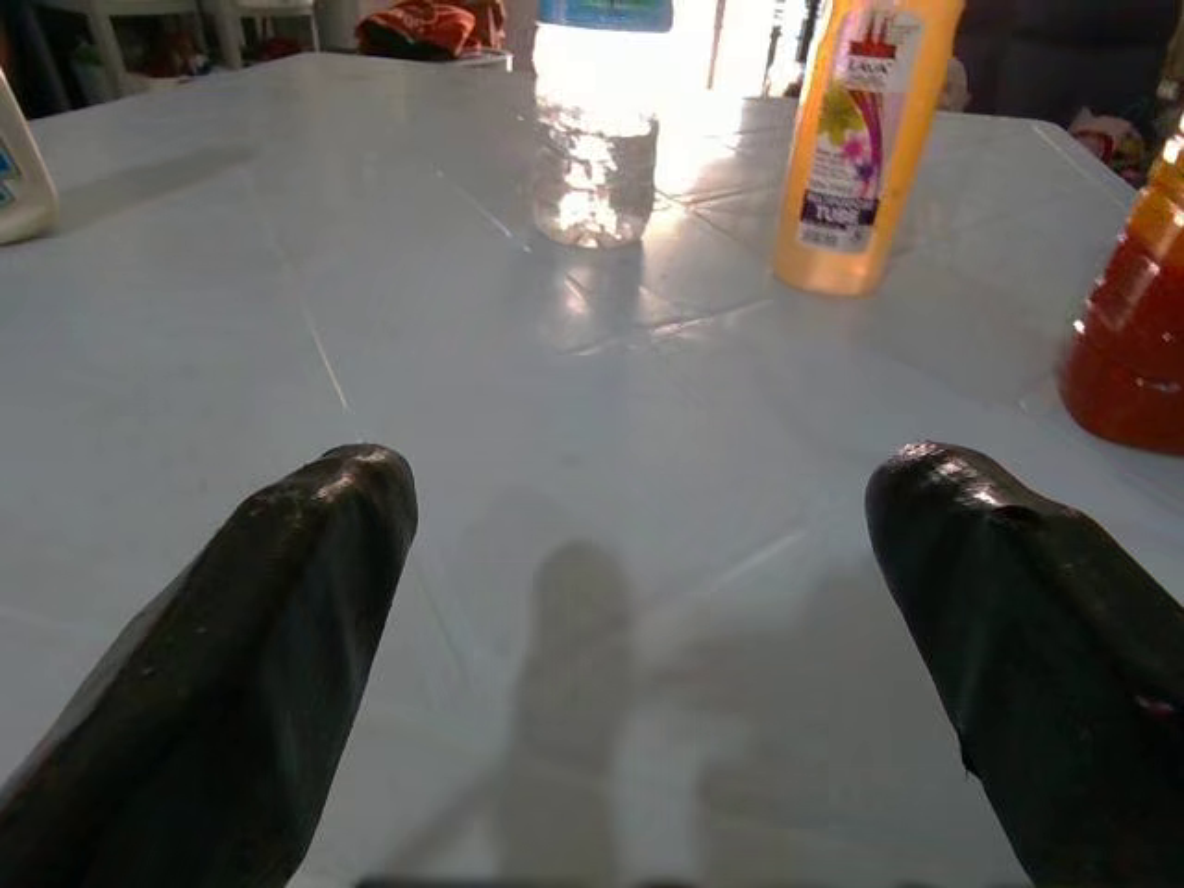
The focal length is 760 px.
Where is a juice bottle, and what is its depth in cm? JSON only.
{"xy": [881, 50], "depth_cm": 28.8}
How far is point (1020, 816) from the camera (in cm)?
7.3
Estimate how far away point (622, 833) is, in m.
0.139
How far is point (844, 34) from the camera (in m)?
0.294
